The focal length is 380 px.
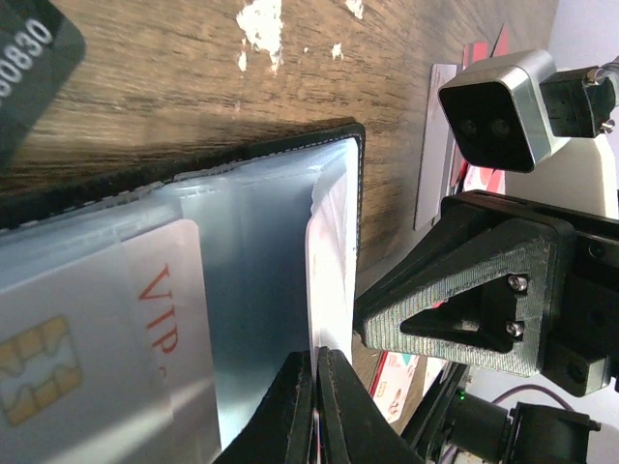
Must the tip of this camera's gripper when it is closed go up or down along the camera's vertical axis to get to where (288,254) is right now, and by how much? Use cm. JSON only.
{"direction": "up", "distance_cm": 2.9}

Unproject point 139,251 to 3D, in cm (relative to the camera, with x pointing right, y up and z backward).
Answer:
(-3.0, -0.3, -6.4)

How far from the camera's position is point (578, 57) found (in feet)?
1.864

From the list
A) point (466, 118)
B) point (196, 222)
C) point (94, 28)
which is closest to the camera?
point (94, 28)

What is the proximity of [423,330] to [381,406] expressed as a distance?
0.326 ft

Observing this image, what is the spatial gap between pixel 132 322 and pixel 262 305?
4.6cm

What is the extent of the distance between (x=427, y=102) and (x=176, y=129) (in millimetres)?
143

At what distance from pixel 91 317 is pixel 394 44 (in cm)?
13.2

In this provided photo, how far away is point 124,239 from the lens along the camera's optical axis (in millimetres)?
62

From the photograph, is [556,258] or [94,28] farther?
[556,258]

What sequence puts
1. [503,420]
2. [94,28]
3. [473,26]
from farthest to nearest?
1. [503,420]
2. [473,26]
3. [94,28]

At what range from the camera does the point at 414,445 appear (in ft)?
1.195

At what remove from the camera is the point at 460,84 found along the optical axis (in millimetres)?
154

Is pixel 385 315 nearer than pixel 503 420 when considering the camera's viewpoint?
Yes

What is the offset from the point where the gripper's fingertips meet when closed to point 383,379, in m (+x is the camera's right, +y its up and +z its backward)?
(0.040, -0.050, -0.126)

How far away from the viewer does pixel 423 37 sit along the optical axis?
0.160 meters

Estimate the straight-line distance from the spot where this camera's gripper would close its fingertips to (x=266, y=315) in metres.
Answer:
0.023

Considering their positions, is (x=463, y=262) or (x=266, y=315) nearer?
(x=266, y=315)

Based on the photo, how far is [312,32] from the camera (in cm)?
9.9

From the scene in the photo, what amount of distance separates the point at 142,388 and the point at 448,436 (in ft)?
1.491

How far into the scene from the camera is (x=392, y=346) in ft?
0.496

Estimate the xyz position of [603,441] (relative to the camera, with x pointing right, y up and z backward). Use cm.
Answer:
(27.5, -19.6, -35.7)

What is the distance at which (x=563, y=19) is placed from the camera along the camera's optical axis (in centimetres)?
57.2

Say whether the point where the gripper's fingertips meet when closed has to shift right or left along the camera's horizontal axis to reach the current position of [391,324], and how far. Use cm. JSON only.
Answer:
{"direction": "right", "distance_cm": 3.0}

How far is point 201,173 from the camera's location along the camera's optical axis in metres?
0.079

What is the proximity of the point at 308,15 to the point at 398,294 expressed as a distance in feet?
0.332

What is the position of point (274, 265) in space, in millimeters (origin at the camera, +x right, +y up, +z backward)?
(-11, -9, -108)
